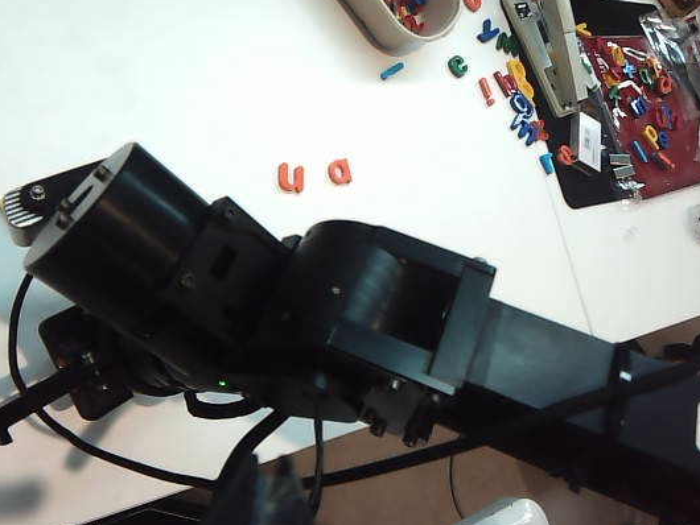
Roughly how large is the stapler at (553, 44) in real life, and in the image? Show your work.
Physical size ≈ 14.0 cm
Edges: (536, 0), (579, 108)
Apparent size = sqrt((579 - 536)^2 + (108 - 0)^2) = 116 px
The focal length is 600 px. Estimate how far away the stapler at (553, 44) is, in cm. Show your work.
Depth = focal length * physical size / apparent size = 600 * 14.0 / 116 = 72.4 cm
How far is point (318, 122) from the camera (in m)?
0.548
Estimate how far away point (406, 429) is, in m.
0.200
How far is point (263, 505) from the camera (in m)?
0.089
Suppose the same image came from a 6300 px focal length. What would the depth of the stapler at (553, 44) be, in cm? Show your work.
Depth = focal length * physical size / apparent size = 6300 * 14.0 / 116 = 760.3 cm
